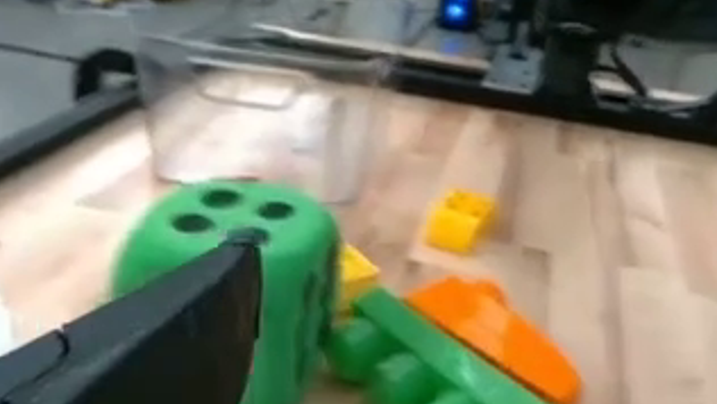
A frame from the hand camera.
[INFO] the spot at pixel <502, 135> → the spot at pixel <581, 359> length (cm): 32.2
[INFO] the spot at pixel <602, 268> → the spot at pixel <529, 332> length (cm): 14.3
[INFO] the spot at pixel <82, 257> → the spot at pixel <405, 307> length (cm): 19.7
